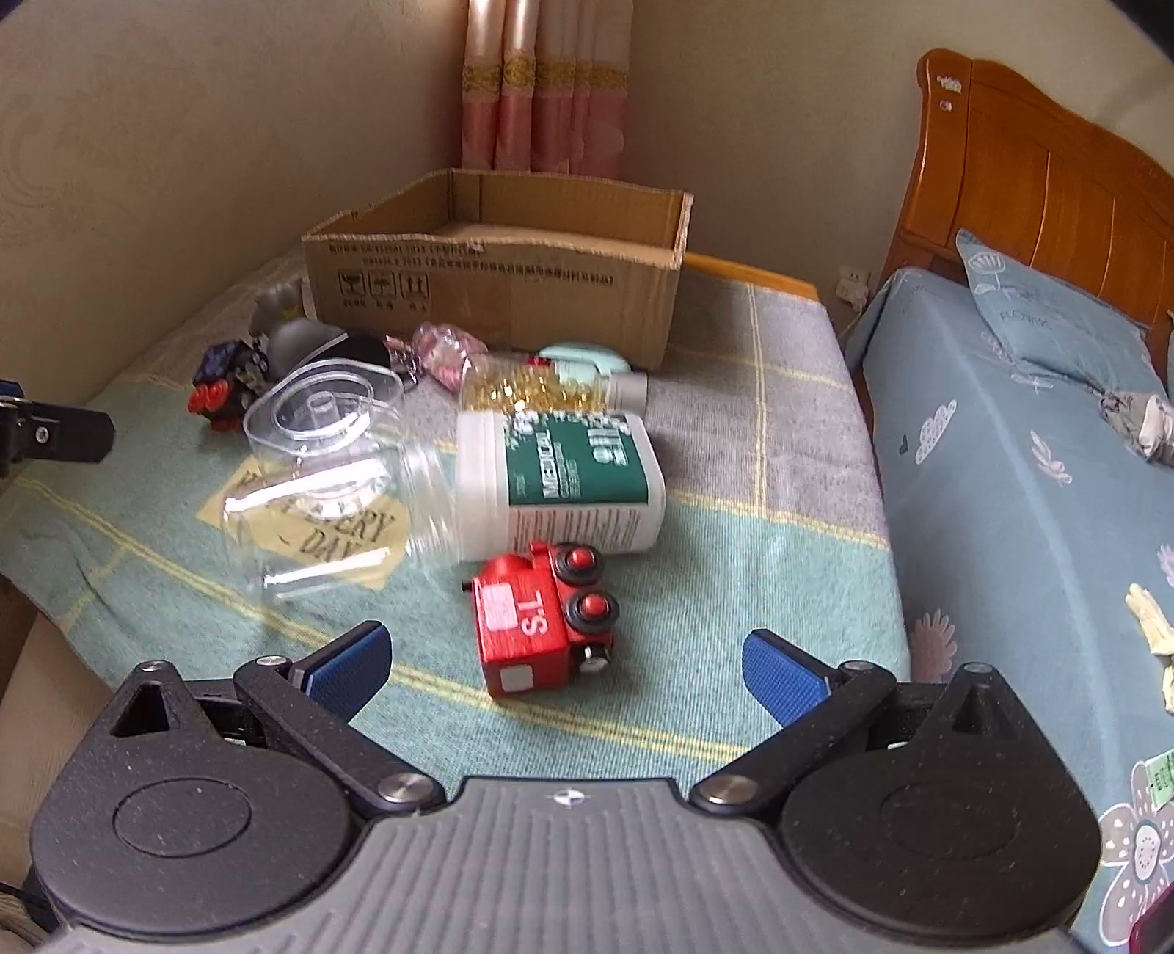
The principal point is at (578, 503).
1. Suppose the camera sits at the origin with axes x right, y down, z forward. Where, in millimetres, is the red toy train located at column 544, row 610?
-8, 37, 186
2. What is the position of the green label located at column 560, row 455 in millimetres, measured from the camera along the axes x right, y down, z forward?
-3, -19, 221
